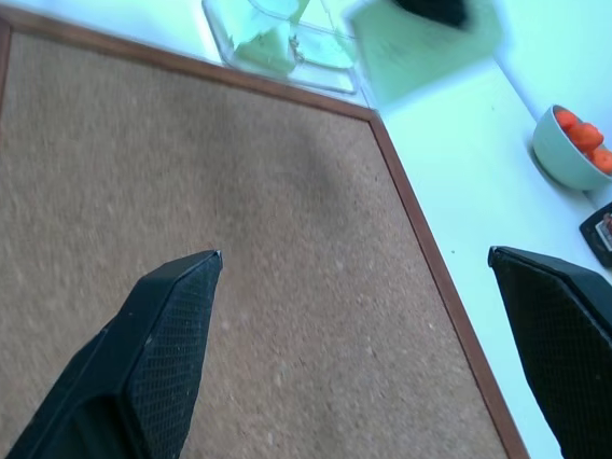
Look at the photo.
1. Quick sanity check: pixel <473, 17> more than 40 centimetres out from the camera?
no
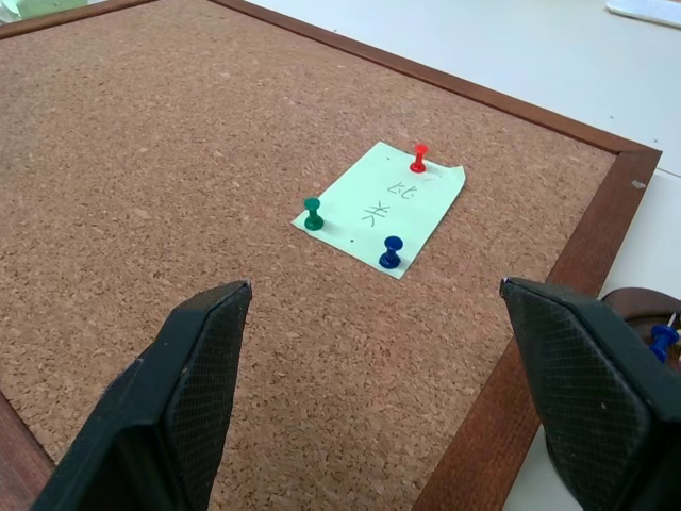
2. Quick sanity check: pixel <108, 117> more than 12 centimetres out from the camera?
yes
